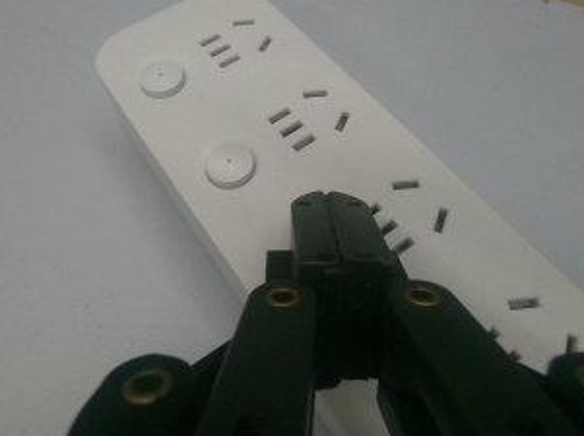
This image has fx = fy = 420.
What is the position of the round switch button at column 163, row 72 expressed in the camera frame? Axes: x right, y up, z backward. Answer in centimeters. -> (-3.7, 4.3, -13.7)
What are the camera-frame x, y, z coordinates of the power strip, in centimeters? The axes are x right, y up, z backward. -> (-0.5, 2.3, -12.8)
